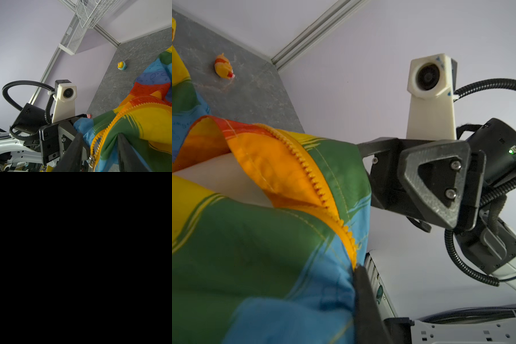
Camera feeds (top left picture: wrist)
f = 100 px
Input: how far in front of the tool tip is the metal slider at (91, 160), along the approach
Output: 0.009 metres
